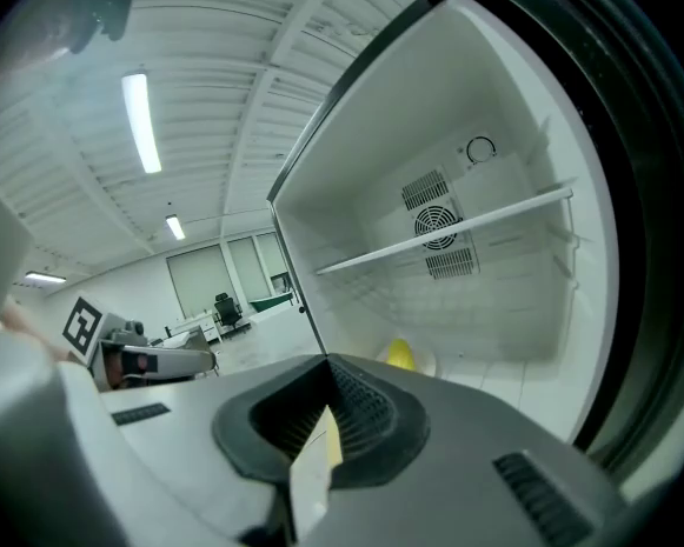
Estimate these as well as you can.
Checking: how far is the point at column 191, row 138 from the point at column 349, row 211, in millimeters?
It comes to 2672 millimeters.
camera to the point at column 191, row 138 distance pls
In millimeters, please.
Depth: 1461 millimeters.
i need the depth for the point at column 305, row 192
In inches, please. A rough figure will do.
Depth: 12 inches.
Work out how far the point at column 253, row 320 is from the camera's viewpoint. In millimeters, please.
I'd say 2519 millimeters.
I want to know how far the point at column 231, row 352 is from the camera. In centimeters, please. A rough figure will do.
I'd estimate 307 centimeters.
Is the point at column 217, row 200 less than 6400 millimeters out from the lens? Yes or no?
yes
